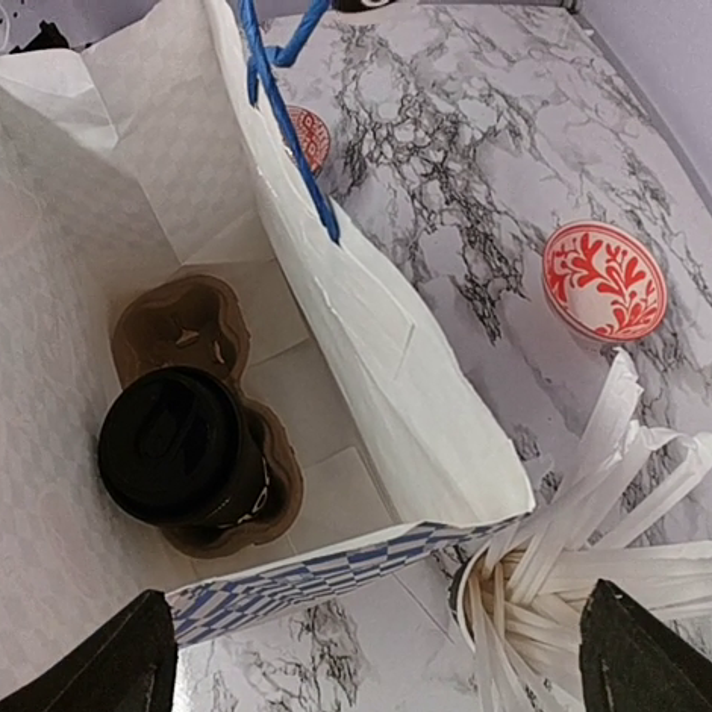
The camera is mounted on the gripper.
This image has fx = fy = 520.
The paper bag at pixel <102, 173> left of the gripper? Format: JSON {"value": true}
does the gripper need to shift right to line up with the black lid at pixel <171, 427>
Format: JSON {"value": false}
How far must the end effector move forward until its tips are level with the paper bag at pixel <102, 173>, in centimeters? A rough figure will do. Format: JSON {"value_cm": 22}
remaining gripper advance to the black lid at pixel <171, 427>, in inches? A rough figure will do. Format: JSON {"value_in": 6}
